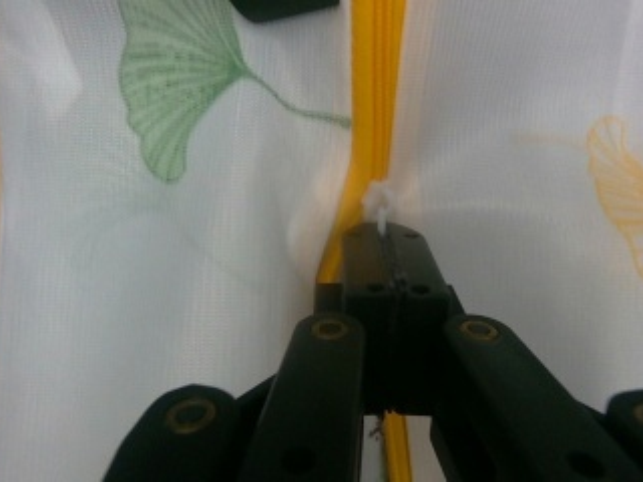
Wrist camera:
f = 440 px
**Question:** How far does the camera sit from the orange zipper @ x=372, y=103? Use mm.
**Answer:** The camera is 114 mm from the orange zipper @ x=372, y=103.

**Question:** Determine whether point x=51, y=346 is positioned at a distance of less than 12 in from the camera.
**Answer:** yes

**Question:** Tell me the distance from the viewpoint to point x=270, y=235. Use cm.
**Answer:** Maybe 11 cm.

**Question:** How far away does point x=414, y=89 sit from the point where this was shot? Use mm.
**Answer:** About 117 mm from the camera.

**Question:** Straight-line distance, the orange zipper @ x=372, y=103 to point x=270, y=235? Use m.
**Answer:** approx 0.04 m

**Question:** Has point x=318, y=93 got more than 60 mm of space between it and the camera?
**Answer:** yes

